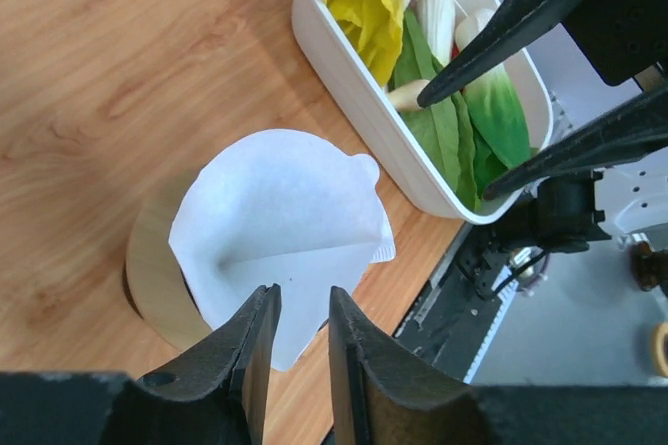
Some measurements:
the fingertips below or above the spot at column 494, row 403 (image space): above
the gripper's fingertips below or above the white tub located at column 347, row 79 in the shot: below
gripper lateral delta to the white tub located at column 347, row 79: 4.5 cm right
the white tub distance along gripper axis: 32.9 cm
